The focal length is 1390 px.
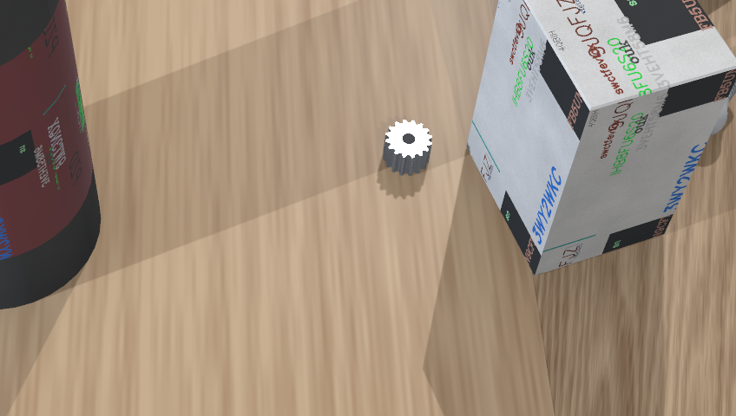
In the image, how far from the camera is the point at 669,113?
1.791ft

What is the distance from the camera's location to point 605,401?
0.59m

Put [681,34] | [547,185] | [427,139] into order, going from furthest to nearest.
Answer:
1. [427,139]
2. [547,185]
3. [681,34]

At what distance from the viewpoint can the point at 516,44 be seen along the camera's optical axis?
568 mm

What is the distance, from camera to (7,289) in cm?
58.3

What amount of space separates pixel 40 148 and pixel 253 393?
139mm

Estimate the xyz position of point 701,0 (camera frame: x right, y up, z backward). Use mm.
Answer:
(174, 109, -723)

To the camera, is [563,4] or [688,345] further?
[688,345]

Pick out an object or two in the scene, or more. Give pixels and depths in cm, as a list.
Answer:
- gear (407, 147): 63.9 cm

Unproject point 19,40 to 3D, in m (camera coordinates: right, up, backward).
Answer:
(-0.119, 0.057, -0.471)

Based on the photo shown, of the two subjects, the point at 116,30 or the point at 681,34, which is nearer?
the point at 681,34

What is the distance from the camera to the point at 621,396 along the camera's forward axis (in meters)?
0.59

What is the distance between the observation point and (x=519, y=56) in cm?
56.9

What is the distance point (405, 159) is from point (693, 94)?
148mm

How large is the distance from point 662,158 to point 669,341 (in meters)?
0.09

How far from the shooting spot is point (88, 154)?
1.886ft

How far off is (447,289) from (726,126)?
171mm

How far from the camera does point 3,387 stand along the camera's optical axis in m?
0.57
